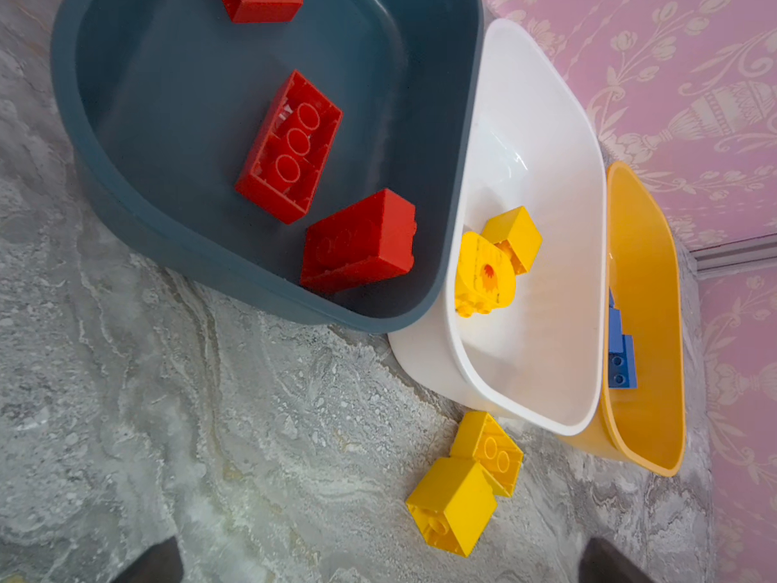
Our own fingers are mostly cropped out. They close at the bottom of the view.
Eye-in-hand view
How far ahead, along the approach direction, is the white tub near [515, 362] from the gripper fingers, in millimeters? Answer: About 228 mm.
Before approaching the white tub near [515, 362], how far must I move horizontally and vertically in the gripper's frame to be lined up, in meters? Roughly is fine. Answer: Right 0.11 m, then down 0.10 m.
